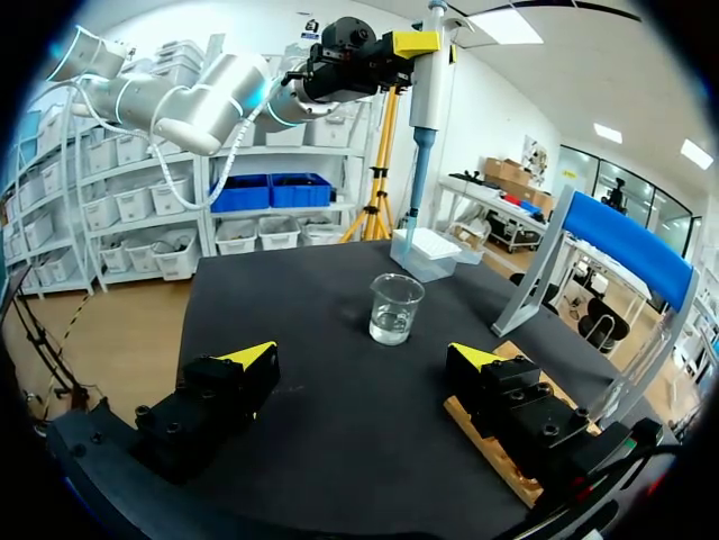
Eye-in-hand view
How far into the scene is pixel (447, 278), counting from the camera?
approximately 500 millimetres
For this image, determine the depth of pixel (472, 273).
approximately 529 millimetres
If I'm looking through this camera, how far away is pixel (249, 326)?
approximately 307 millimetres
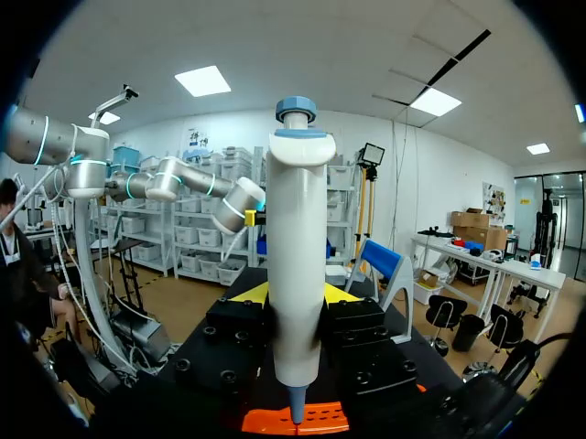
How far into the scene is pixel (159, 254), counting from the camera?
approximately 2608 millimetres
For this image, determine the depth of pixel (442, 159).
approximately 2694 millimetres
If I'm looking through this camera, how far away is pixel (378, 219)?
approximately 2727 millimetres
